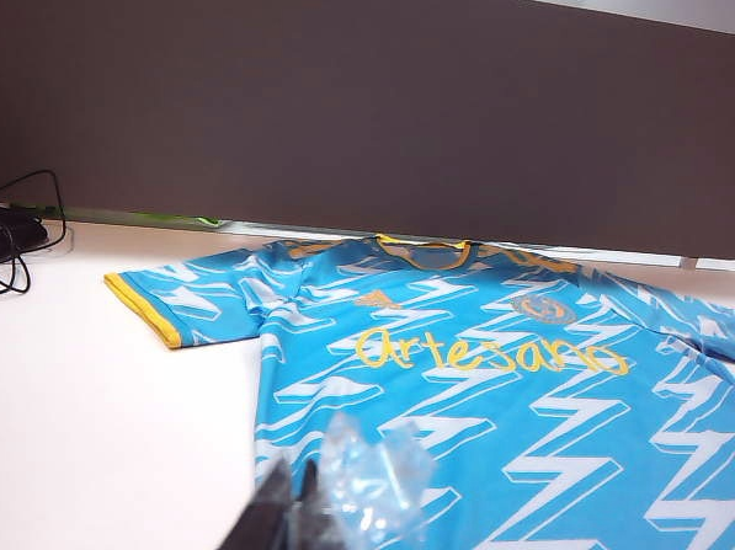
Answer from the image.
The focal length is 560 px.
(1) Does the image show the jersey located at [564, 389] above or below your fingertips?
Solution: In the image, the jersey located at [564, 389] is above the fingertips.
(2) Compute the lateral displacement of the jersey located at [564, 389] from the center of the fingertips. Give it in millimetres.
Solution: Probably 192 mm right.
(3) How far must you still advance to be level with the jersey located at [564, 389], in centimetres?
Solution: 30.9 cm ahead.
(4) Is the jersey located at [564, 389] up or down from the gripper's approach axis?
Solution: Shift down.
